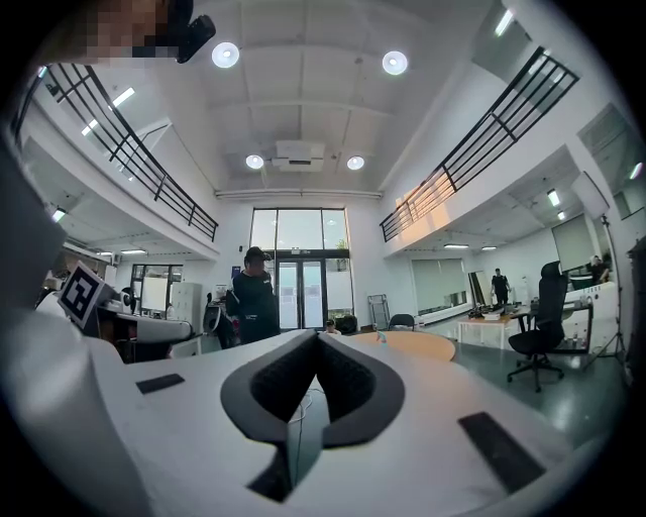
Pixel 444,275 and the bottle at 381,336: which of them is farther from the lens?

pixel 444,275

